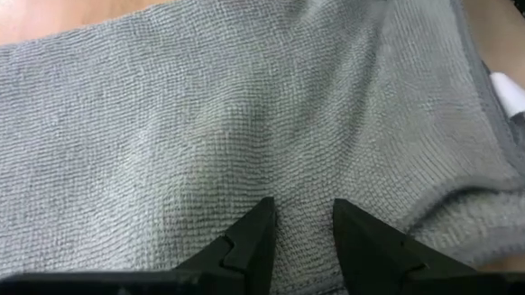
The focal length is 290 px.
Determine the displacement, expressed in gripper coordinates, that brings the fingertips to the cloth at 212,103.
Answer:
Move the gripper 3.8 cm to the left, 3.6 cm up and 2.8 cm forward.
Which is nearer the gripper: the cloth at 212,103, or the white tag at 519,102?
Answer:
Pretty sure it's the cloth.
